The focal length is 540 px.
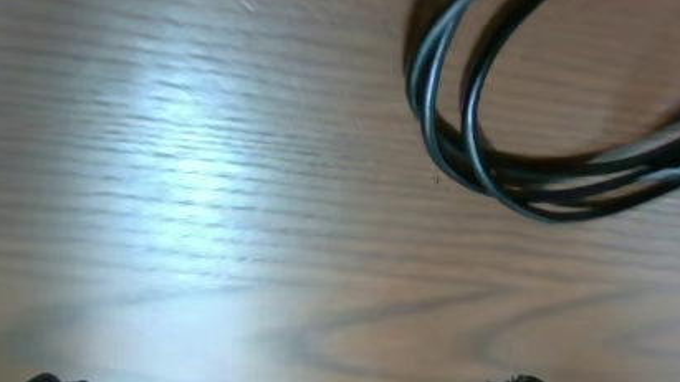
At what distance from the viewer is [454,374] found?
11.42 inches

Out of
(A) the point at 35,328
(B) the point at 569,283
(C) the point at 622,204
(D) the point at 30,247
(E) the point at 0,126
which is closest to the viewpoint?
(E) the point at 0,126

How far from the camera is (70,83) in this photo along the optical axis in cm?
13.6

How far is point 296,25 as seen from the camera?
14.3 cm

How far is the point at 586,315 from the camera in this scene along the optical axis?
279 millimetres

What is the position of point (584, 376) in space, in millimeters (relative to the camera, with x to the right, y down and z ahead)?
(144, 110, 327)

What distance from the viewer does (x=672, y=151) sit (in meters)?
0.20

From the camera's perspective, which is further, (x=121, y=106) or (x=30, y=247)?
(x=30, y=247)

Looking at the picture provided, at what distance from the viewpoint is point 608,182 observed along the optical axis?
0.21 meters

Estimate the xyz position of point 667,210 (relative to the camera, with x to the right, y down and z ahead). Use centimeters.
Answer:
(13.5, 0.9, 23.6)

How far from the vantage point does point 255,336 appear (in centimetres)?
22.8

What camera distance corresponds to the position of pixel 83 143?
0.15m

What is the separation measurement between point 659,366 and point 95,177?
1.129ft

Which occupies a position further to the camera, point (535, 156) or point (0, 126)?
point (535, 156)

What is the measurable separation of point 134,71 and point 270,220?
6.9 cm

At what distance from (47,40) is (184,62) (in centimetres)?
3.4

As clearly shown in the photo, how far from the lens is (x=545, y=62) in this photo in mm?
171

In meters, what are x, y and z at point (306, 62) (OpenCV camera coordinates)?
(-0.010, -0.036, 0.150)

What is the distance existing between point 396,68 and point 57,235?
4.69 inches

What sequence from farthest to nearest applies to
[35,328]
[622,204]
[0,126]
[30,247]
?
[622,204] > [35,328] > [30,247] > [0,126]

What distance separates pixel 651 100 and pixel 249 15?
0.456 ft

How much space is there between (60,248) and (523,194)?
0.16 meters

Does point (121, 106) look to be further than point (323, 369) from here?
No
